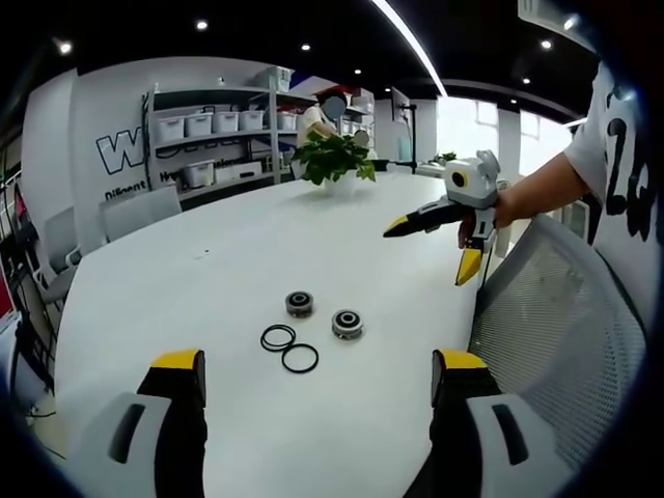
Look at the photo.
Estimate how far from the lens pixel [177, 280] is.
About 15.4 in
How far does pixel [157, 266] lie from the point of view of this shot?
About 17.5 in
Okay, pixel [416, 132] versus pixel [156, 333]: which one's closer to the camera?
Pixel [156, 333]
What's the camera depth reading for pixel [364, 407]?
About 7.2 in
